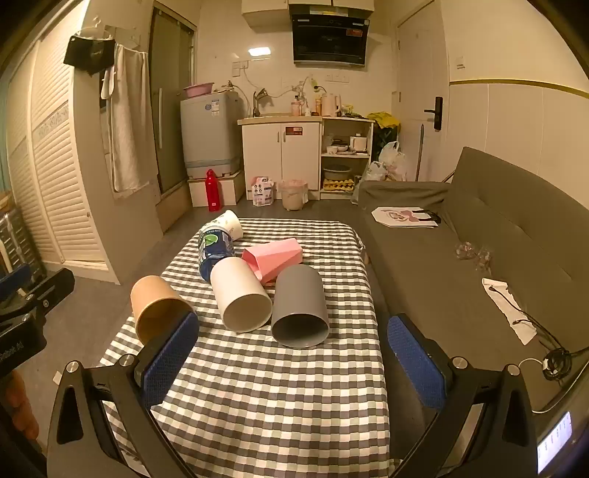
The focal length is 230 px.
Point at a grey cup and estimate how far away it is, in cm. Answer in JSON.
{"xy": [300, 307], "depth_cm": 24.9}
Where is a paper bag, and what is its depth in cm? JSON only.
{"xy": [405, 217], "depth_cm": 105.5}
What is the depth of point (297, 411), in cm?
19.6
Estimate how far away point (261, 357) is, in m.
0.260
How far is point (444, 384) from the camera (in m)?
0.051
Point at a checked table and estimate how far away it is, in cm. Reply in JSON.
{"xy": [276, 397], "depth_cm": 21.1}
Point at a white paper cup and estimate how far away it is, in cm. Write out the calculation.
Location: (230, 223)
Edges: (218, 216), (234, 240)
Span in the image = sqrt((234 - 218)^2 + (240 - 216)^2) = 29 px
Actual span ≈ 6.3 cm
Distance from the camera = focal length * actual span / span in the image = 230 * 6.3 / 29 = 50.0 cm
